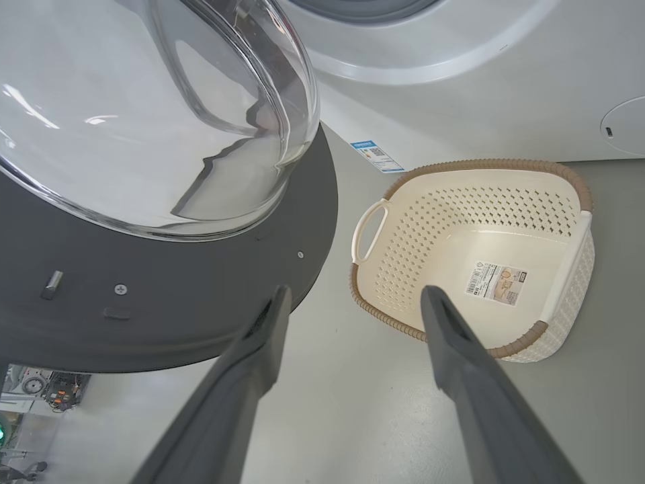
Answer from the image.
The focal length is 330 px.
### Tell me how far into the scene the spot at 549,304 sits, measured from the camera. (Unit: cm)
Approximately 27.6 cm

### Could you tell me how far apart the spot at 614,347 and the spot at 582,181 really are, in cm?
Approximately 19.7 cm

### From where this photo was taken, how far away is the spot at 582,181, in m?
Approximately 0.312 m

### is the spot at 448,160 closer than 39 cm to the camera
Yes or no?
No

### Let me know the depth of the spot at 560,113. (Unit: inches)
Approximately 14.4 in

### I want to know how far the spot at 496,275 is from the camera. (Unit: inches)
Approximately 18.7 in

